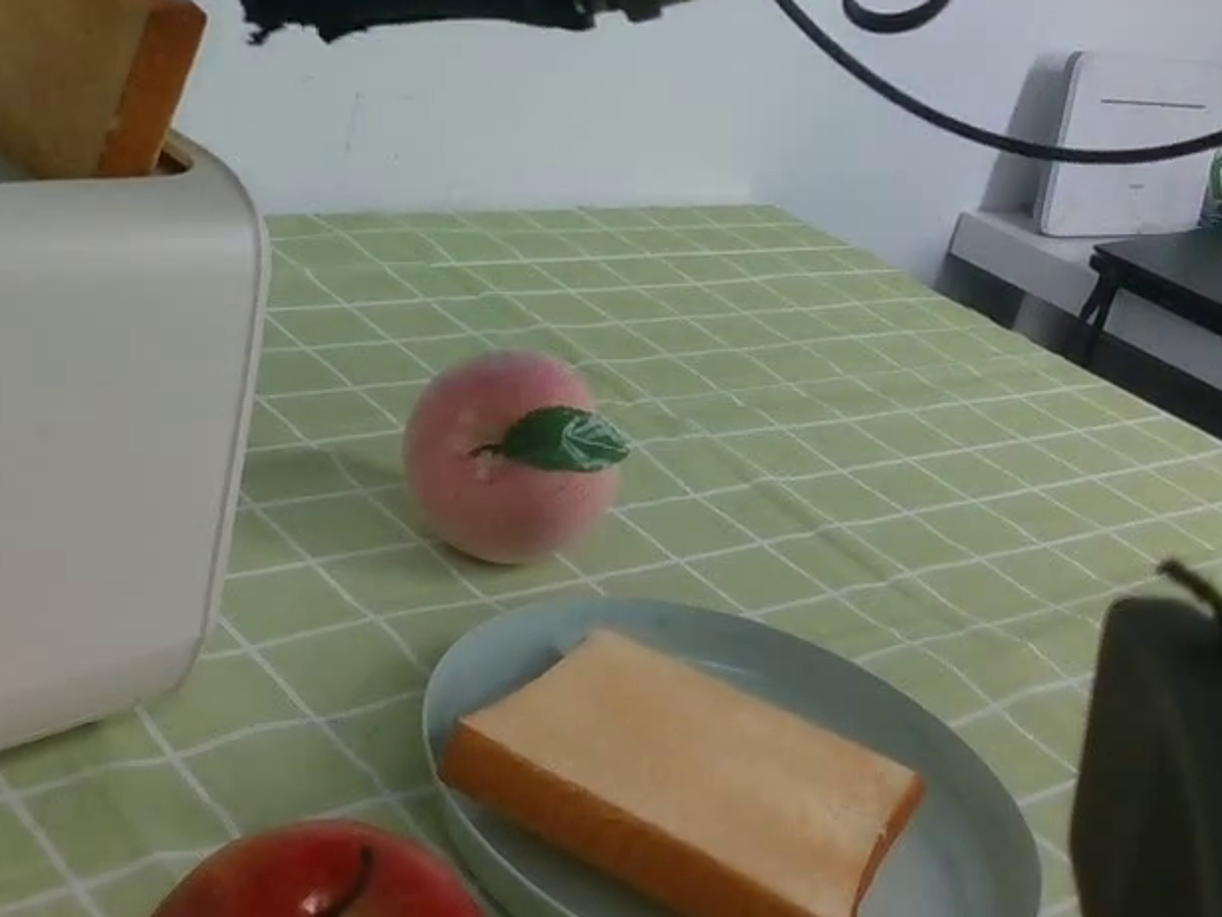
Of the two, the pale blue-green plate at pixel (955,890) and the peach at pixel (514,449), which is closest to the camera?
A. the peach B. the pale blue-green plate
B
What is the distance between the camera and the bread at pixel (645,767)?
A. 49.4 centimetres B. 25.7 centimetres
A
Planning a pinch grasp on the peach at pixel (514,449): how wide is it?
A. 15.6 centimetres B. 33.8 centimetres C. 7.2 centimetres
C
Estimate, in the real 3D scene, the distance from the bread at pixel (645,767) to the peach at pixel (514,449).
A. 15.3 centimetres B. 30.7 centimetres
A
